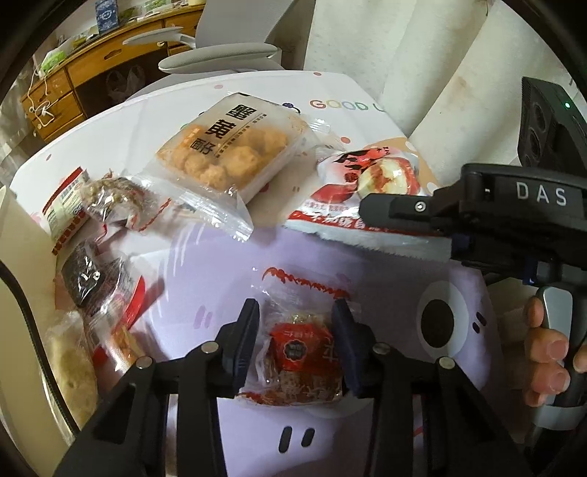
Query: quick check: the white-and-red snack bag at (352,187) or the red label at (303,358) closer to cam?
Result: the red label
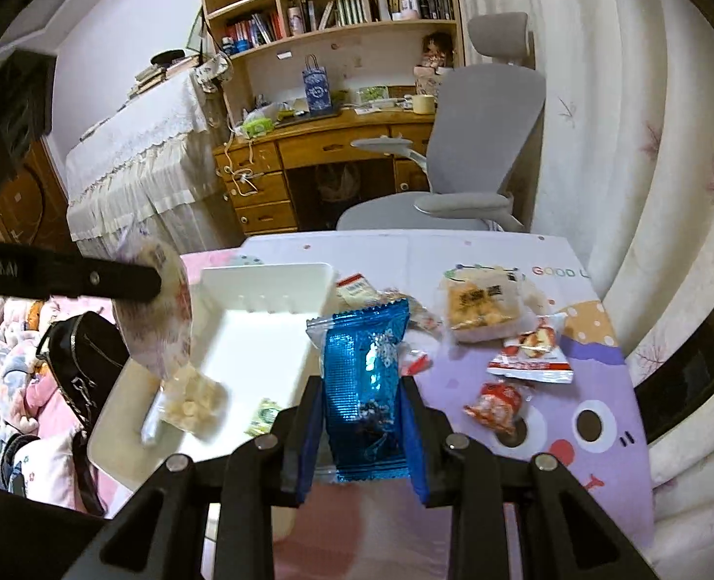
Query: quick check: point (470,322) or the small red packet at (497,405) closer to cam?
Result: the small red packet at (497,405)
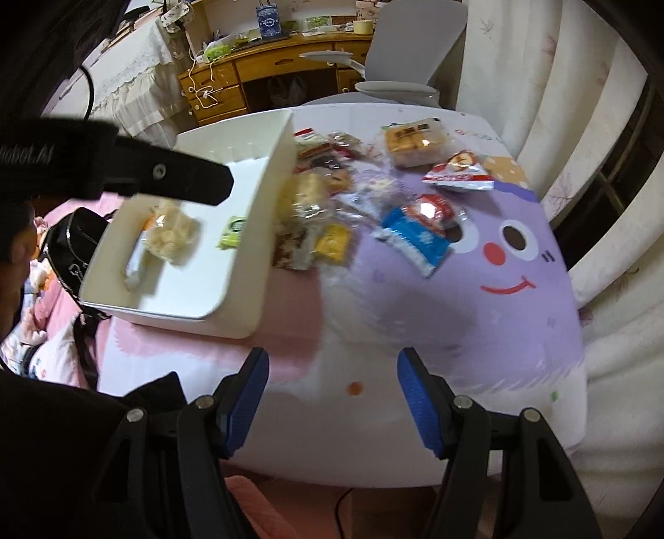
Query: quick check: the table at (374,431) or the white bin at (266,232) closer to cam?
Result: the table
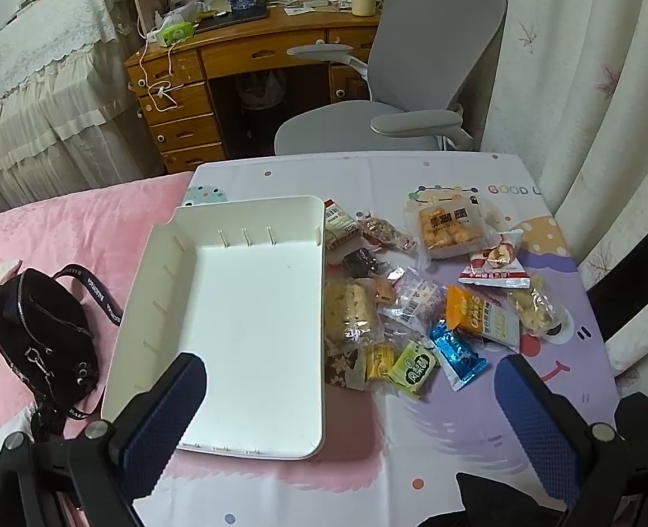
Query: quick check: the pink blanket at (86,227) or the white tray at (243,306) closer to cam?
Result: the white tray
